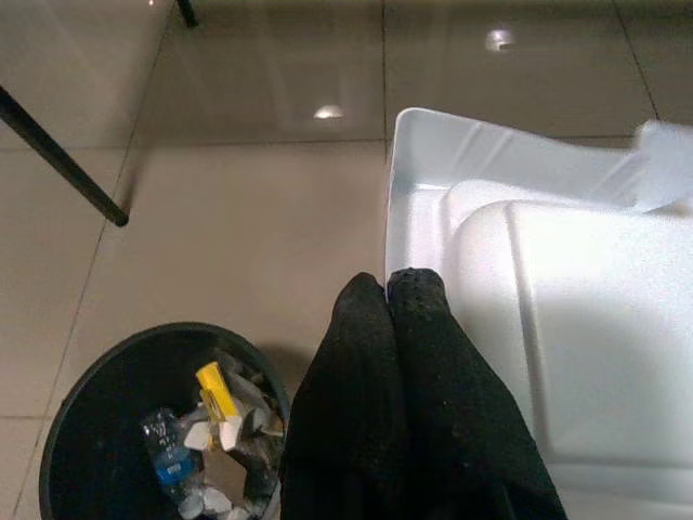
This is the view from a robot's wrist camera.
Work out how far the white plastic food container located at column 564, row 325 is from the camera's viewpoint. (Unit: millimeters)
Around 102 millimeters.
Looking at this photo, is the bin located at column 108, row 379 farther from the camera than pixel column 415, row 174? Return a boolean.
True
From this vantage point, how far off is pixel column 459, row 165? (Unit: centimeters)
Approximately 14.2 centimeters.
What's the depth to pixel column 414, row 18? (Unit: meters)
The depth is 0.957 meters.
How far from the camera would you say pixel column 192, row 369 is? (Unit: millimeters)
Around 559 millimeters.
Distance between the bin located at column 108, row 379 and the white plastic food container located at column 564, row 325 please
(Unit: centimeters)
My estimate is 51.9 centimeters.
